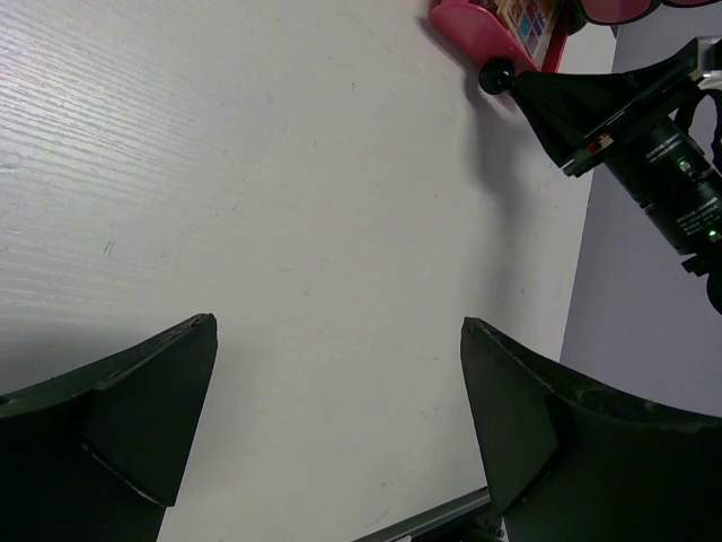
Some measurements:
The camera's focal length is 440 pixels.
Q: 4.8 centimeters: is the spot at (566, 396) farther than that from the camera? Write 1 for yes and 0 for no.
A: 1
Q: Is the white table located at (282, 169) farther from the camera than the spot at (323, 416), or is it the other way around?
A: spot at (323, 416)
Q: What's the z-distance of the spot at (60, 246) from the camera in cm? A rough figure will do. Leave out the unit.
A: 19
Q: Depth comparison between the spot at (450, 155) and the spot at (595, 246): which is farther?
A: spot at (595, 246)
Q: Estimate depth: the spot at (182, 49). Answer in cm. A rough figure will do. Leave out the unit.
A: 22
Q: Camera-to-spot at (44, 347) range in cm? A rough figure will do. Leave out the unit.
A: 19
